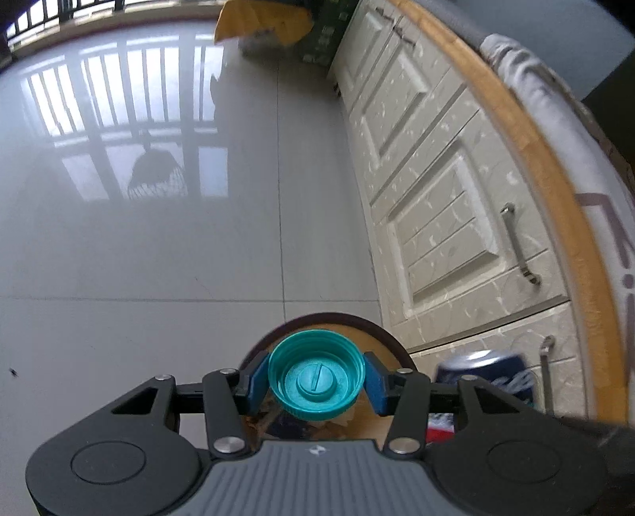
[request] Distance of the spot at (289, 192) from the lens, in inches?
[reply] 28.6
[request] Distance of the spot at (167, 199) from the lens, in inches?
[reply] 24.7
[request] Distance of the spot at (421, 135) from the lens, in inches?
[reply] 18.6
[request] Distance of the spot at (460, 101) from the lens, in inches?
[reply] 14.2
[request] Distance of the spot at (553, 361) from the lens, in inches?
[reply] 9.5
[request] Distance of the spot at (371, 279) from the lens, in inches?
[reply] 27.8
